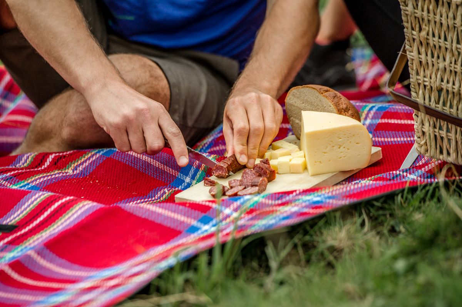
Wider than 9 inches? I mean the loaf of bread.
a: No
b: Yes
a
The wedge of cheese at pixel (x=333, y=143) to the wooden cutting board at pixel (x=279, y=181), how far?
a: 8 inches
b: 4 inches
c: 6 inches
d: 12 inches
b
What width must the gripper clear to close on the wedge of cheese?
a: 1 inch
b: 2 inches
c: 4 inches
c
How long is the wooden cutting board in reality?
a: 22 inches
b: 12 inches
b
